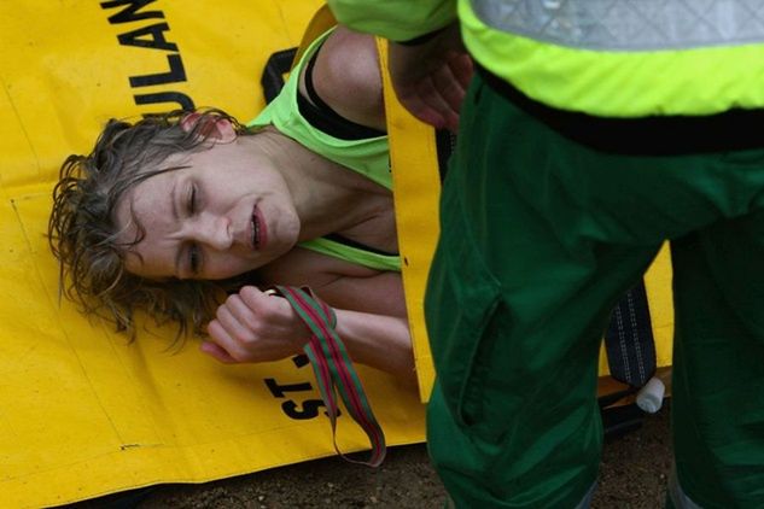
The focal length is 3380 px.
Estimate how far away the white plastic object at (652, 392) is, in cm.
327.3
